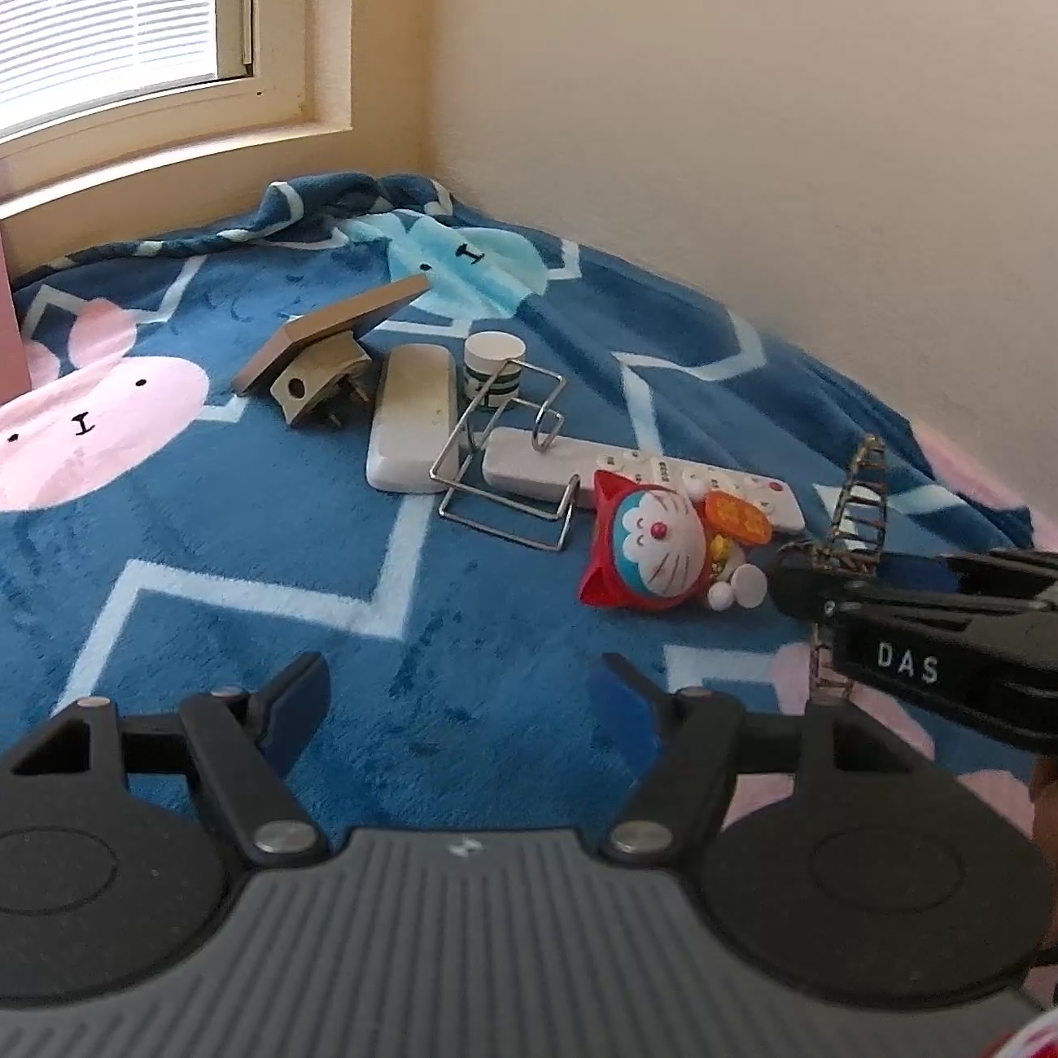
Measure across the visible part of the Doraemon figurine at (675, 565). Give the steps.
Physical size ~ 4.0 cm
Endpoints: (670, 607), (685, 496)
Apparent size = sqrt((685 - 670)**2 + (607 - 496)**2) = 112 px
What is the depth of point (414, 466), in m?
0.257
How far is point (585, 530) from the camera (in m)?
0.249
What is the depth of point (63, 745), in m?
0.074
